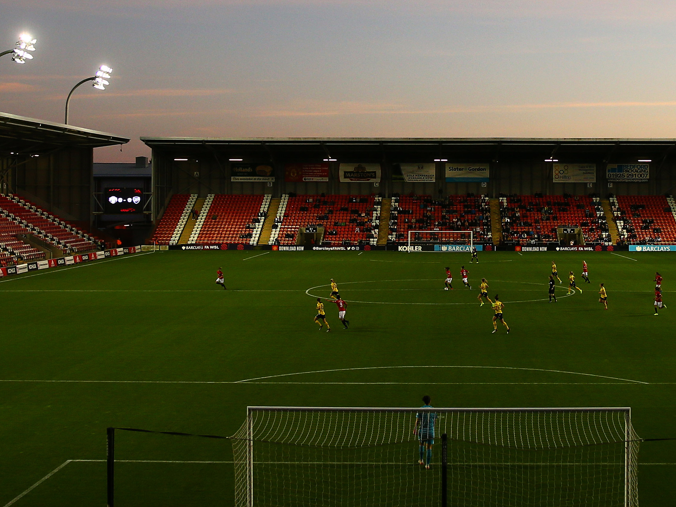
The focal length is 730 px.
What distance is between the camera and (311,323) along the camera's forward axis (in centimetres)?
3073

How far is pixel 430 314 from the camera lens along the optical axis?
106 ft

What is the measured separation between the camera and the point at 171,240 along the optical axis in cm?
7422

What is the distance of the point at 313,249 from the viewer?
69678 mm

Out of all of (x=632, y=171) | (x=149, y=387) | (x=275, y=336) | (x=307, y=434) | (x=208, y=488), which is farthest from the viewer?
(x=632, y=171)

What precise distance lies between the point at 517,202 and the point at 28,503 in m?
67.6

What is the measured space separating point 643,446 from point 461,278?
29940 millimetres

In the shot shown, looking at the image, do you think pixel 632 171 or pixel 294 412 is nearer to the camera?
pixel 294 412

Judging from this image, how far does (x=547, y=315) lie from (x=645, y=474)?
18.5m

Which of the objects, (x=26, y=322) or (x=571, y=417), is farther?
(x=26, y=322)

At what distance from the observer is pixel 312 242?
2792 inches

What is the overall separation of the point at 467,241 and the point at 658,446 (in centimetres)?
5579

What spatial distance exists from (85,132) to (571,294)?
146 ft

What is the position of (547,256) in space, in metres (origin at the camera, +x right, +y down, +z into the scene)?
(18.00, 0.32, 61.19)

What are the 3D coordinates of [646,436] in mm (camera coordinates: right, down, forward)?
(6716, 4009, 15433)

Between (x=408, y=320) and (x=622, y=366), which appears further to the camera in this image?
(x=408, y=320)

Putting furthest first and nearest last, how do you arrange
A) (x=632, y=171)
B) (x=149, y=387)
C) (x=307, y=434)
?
(x=632, y=171) > (x=149, y=387) > (x=307, y=434)

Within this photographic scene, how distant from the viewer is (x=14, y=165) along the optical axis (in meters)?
70.7

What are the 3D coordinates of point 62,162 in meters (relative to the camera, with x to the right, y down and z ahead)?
(-25.11, -8.54, 71.82)

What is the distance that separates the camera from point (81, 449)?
16.2 m

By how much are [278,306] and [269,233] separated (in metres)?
38.6

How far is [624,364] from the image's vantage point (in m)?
21.9

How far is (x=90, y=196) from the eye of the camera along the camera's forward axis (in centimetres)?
7267
